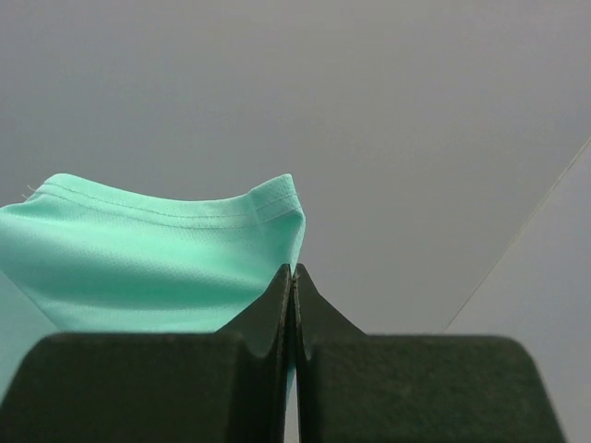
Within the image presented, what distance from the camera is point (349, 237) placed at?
1.434 ft

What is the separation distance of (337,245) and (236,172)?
0.149m

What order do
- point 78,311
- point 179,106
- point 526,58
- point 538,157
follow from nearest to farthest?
point 78,311, point 526,58, point 538,157, point 179,106

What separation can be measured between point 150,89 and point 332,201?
24.0 centimetres

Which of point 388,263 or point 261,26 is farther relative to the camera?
point 388,263

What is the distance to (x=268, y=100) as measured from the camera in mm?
380

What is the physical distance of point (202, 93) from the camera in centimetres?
38.9

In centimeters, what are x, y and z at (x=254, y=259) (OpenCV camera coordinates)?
(-1.9, 1.6, 16.7)

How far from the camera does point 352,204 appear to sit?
1.372ft

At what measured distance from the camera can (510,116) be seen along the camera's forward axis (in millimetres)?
344

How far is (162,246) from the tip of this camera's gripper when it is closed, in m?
0.062

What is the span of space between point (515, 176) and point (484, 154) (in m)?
0.041

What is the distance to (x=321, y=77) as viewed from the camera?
360 millimetres

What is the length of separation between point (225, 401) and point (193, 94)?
407 millimetres

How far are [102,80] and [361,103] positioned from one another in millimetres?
290

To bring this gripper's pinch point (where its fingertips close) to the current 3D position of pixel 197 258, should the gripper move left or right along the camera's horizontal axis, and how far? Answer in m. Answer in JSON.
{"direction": "left", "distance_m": 0.044}

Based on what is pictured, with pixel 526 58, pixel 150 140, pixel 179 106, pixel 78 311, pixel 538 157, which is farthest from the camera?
pixel 150 140

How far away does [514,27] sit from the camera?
313 mm

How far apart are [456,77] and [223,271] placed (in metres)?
0.298

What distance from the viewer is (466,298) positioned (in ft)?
1.455

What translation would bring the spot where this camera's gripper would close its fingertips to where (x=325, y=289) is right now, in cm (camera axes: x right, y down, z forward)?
(4.0, 6.5, 32.8)

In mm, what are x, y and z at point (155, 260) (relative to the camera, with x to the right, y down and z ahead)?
(-63, 16, 161)

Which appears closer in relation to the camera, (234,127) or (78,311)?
(78,311)

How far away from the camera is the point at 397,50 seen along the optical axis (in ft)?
1.102

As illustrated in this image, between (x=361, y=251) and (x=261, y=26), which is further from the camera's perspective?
(x=361, y=251)

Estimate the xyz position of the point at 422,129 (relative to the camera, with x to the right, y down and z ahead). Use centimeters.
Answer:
(12.8, -9.7, 36.5)

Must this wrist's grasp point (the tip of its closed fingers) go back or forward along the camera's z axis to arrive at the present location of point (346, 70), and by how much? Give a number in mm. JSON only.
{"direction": "forward", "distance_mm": 204}
